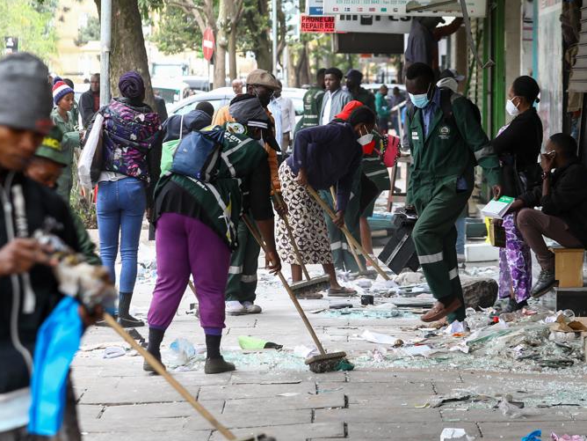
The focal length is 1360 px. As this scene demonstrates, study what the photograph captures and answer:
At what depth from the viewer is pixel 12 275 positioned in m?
3.67

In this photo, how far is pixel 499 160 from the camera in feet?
36.6

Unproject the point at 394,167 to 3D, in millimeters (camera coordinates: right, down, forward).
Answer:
(1518, -795, 20419)

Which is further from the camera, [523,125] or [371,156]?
[371,156]

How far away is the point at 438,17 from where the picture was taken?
2061cm

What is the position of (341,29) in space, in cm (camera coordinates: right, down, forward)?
(90, -356, 2532)

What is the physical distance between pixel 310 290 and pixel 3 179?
323 inches

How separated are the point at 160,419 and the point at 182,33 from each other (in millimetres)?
46742

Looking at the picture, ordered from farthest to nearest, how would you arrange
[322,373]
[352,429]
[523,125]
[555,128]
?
[555,128], [523,125], [322,373], [352,429]

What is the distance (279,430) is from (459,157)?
3.55m

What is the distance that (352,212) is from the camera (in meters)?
13.8

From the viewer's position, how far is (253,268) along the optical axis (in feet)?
39.0

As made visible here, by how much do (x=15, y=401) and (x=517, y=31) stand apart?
15.8 metres

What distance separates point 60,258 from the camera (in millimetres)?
3605

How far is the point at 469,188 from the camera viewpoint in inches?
406

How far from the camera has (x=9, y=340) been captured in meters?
3.72

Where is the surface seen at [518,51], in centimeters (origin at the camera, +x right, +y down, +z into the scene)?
(304, -228, 1826)

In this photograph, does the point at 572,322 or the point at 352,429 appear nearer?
the point at 352,429

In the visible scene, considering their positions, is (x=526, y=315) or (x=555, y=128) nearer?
(x=526, y=315)

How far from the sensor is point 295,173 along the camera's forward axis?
1255 cm

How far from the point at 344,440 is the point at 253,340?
9.73ft

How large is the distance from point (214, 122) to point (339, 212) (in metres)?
3.34

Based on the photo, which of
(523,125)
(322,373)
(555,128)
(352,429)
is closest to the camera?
(352,429)
